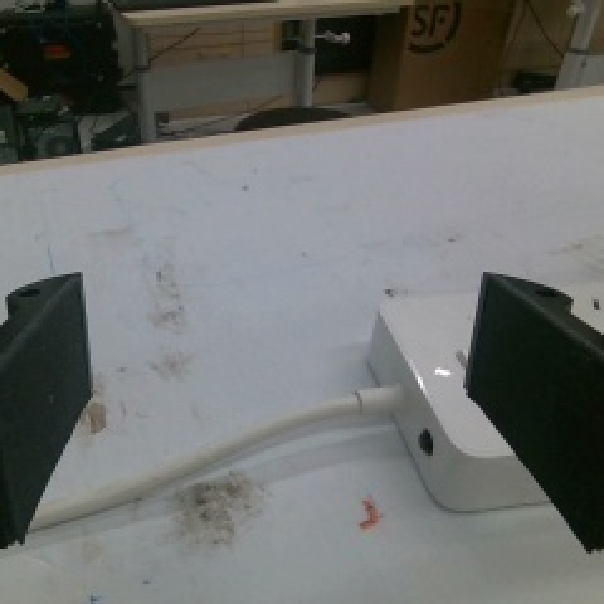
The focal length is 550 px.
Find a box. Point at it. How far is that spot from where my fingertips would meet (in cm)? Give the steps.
Where the fingertips would meet: pixel (278, 338), depth ≈ 11.4 cm
Box: pixel (441, 41), depth ≈ 243.2 cm
Forward = object depth - fingertip depth = 243.2 - 11.4 = 231.8 cm
Right of the fingertips ≈ 92.8 cm
Down from the fingertips ≈ -117.5 cm
Straight-line distance = √(forward² + right² + down²) = √(231.8² + 92.8² + (-117.5)²) = 276.0 cm
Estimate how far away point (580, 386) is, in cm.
7.7
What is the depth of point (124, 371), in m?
0.249
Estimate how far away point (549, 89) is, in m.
2.678
